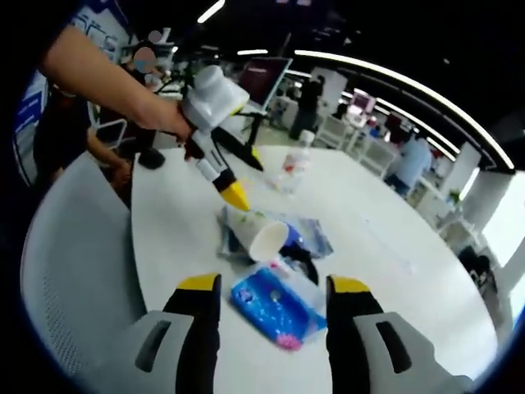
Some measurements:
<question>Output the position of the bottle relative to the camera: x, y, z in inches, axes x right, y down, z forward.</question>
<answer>2.5, -3.4, 16.6</answer>
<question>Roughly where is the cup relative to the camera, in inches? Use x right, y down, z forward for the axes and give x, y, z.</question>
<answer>-0.5, 1.9, 9.6</answer>
